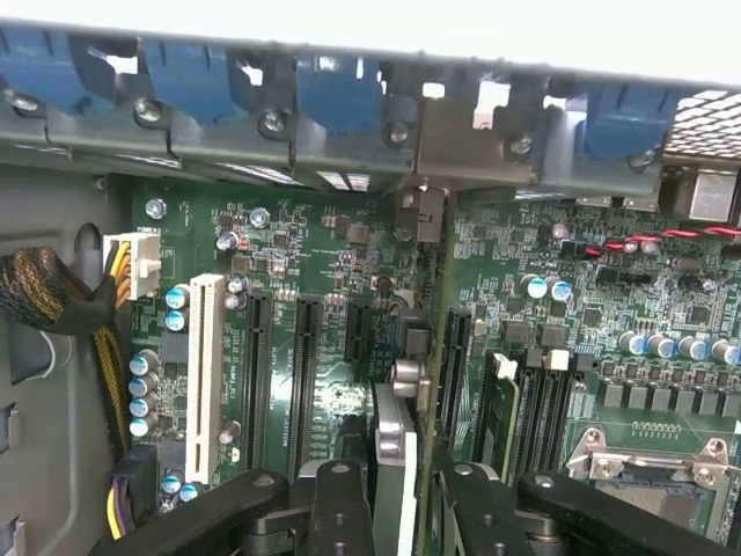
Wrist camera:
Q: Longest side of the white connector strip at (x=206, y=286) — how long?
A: 8.7 centimeters
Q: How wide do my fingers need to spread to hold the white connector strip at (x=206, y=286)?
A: 1.3 centimeters
